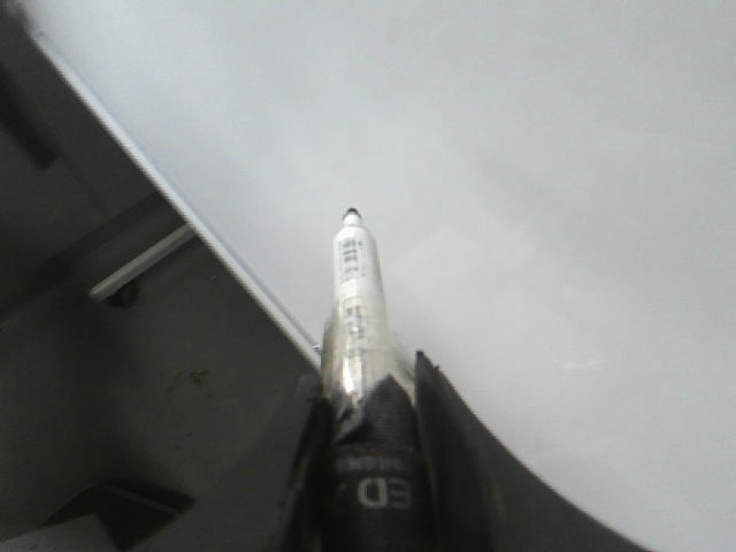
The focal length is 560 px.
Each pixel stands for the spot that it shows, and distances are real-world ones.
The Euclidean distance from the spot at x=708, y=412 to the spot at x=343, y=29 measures 29 cm.
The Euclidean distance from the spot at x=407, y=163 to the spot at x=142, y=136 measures 31 cm.
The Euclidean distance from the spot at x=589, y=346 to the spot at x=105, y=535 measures 77 cm.
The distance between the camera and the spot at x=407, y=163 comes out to 34 cm.
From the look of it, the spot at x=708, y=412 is 27 cm from the camera.
